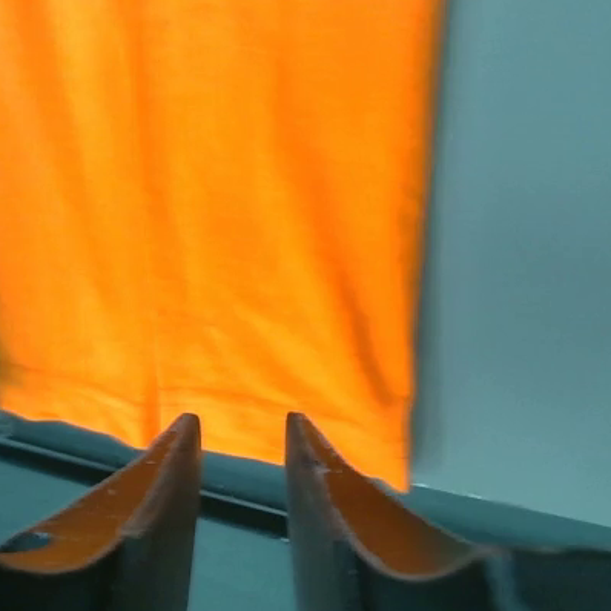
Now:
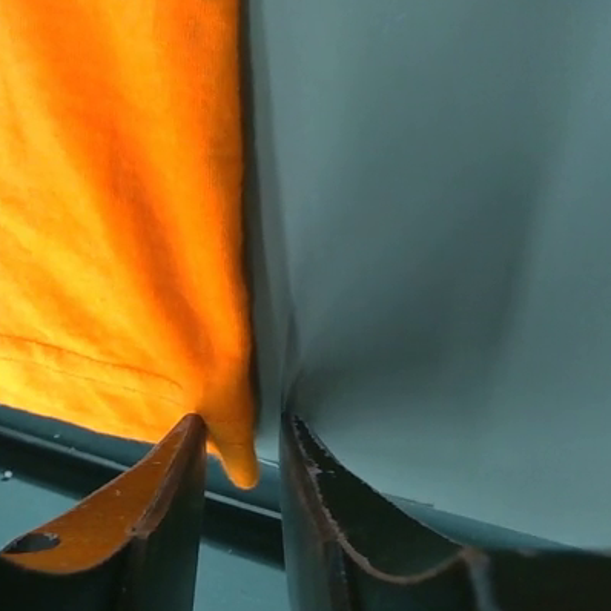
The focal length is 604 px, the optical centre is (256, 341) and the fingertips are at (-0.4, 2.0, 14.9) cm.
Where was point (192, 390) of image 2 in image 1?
[372, 424]
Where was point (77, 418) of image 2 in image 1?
[273, 451]
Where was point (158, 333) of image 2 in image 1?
[350, 386]
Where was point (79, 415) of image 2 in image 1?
[275, 449]
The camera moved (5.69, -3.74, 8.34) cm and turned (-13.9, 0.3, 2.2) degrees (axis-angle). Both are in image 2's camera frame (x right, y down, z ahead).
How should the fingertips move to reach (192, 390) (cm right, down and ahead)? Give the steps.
In image 1: (372, 424)
Lens distortion: small
Corrected for the turn = (372, 424) rotated by (13.9, -0.3, -2.2) degrees = (369, 272)
Parallax in x = 369 − 192 = 177 px
Pixels from centre = 369 − 256 = 113 px
Depth = (focal length × move right − pixels from centre × move ahead) / parallax = (604 × 5.69 − 113 × 8.34) / 177 = (3436.76 − 942.42) / 177 = 2494.34 / 177 = 14.1 cm
Right of the camera = (x − centre x) × depth / focal length = (192 − 256) × 14.1 / 604 = -1.5 cm
Down from the camera = (y − centre y) × depth / focal length = (390 − 341) × 14.1 / 604 = 1.1 cm
Offset = (right, down, depth) − fingertips = (-1.5, 1.1, 14.1) − (-0.4, 2.0, 14.9) = (-1.1, -0.9, -0.8) cm
Between the fingers? maybe
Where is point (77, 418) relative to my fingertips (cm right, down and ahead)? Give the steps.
In image 1: (273, 451)
Lens distortion: small
Corrected for the turn = (273, 451) rotated by (13.9, -0.3, -2.2) degrees = (271, 303)
Parallax in x = 271 − 77 = 194 px
Pixels from centre = 271 − 256 = 15 px
Depth = (focal length × move right − pixels from centre × move ahead) / parallax = (604 × 5.69 − 15 × 8.34) / 194 = (3436.76 − 125.1) / 194 = 3311.66 / 194 = 17.1 cm
Right of the camera = (x − centre x) × depth / focal length = (77 − 256) × 17.1 / 604 = -5.1 cm
Down from the camera = (y − centre y) × depth / focal length = (418 − 341) × 17.1 / 604 = 2.2 cm
Offset = (right, down, depth) − fingertips = (-5.1, 2.2, 17.1) − (-0.4, 2.0, 14.9) = (-4.7, 0.2, 2.2) cm
Between the fingers? no
